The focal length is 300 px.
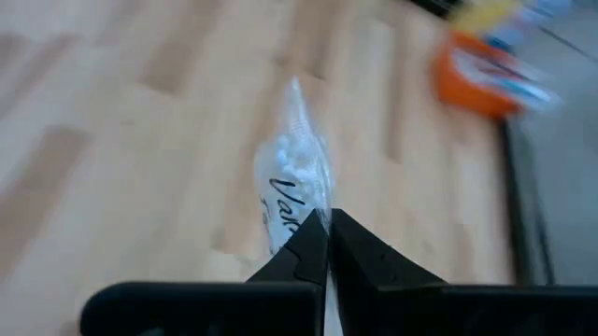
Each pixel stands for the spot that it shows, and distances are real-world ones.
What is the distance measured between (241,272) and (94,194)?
0.155 meters

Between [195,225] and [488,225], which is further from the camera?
[488,225]

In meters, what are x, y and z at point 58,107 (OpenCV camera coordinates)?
(-0.236, -0.060, 0.293)

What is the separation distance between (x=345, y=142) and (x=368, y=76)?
135mm

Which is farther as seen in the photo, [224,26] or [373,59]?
[373,59]

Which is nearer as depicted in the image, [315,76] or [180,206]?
[180,206]

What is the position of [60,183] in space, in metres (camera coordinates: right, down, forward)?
(-0.216, 0.013, 0.270)

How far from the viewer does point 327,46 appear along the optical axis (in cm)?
46.3

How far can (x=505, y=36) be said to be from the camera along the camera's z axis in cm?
50.6

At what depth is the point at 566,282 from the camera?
0.418m

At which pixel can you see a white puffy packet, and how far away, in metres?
(294,188), 0.127 metres

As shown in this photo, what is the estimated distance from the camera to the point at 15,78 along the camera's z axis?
0.289 metres

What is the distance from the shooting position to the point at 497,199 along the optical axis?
1.556 ft

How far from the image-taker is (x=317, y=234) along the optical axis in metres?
0.082

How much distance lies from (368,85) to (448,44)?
172mm

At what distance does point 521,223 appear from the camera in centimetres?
45.0

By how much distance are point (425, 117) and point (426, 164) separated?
0.087 m

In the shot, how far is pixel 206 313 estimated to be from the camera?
1.40 inches
